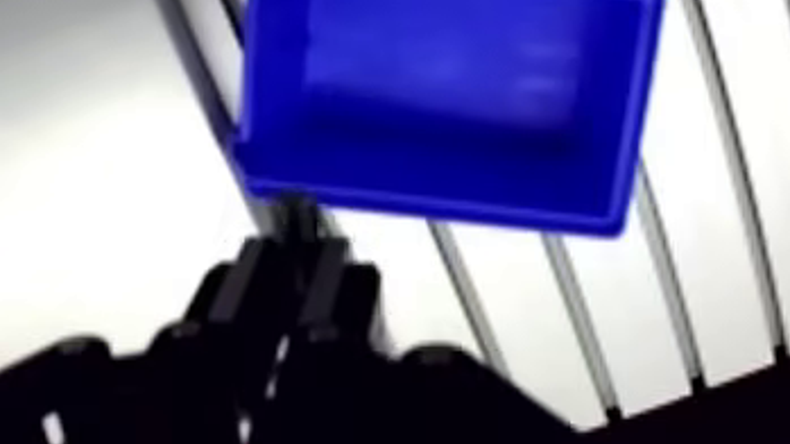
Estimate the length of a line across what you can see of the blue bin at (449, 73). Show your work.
Physical size ≈ 16.6 cm
Edge pixels: (247, 64), (643, 109)
Apparent size = √((643 − 247)² + (109 − 64)²) = 399 px
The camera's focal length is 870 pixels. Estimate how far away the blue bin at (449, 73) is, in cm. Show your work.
Distance from the camera = focal length × physical size / apparent size = 870 × 16.6 / 399 = 36.2 cm
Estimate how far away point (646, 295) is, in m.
0.437
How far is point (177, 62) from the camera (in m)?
0.384
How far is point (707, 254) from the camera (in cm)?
43.0
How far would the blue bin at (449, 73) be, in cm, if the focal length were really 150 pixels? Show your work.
Distance from the camera = focal length × physical size / apparent size = 150 × 16.6 / 399 = 6.2 cm
